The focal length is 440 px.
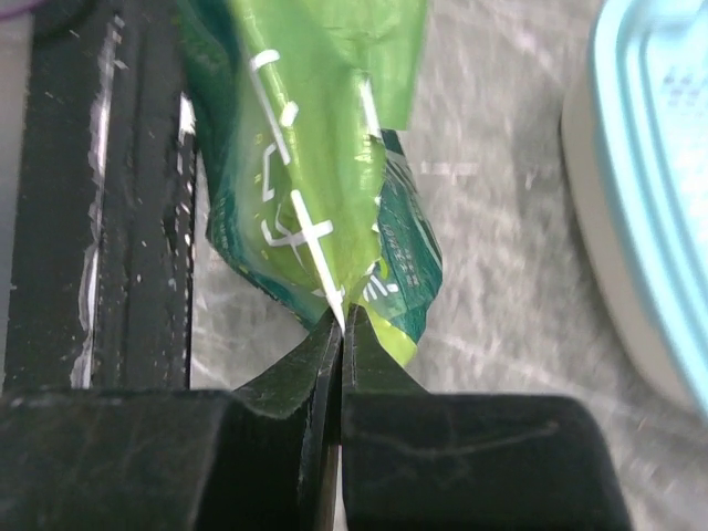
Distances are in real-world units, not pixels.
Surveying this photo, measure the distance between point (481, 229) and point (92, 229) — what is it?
0.281m

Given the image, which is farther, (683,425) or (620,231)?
(683,425)

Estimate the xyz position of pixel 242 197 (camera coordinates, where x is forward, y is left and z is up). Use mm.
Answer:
(159, 44, 24)

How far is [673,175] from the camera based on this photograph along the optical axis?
0.795ft

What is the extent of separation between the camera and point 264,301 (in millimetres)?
309

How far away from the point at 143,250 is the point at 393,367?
267 mm

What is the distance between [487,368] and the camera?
0.321 m

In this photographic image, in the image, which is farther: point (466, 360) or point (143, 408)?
point (466, 360)

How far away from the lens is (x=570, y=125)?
0.322 metres

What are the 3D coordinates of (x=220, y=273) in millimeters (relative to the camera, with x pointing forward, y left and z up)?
(309, 100, -7)

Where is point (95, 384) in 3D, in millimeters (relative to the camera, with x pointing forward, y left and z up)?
(287, 178, -81)

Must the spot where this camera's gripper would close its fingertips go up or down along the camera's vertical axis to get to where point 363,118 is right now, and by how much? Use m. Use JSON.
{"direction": "up", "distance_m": 0.063}

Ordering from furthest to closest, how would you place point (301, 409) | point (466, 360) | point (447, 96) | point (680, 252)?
1. point (447, 96)
2. point (466, 360)
3. point (680, 252)
4. point (301, 409)

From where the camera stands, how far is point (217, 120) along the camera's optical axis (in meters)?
0.197

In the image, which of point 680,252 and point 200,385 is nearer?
point 680,252

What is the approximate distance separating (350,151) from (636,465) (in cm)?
33.9

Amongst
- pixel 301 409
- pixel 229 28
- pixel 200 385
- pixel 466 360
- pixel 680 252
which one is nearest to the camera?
pixel 301 409

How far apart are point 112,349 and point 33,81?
0.658 feet

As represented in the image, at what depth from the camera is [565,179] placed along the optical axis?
349 millimetres

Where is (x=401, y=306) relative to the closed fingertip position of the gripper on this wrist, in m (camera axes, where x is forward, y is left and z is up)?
(0.004, -0.019, 0.003)

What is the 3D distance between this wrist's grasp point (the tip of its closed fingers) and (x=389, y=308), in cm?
1.5

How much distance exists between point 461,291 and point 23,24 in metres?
0.375

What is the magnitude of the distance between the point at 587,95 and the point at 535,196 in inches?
3.39

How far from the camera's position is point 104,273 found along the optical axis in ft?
0.978

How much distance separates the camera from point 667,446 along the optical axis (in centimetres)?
32.8

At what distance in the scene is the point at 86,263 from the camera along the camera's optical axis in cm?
29.5

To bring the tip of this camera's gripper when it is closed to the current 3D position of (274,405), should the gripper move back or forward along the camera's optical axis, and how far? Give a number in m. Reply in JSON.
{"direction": "back", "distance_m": 0.078}
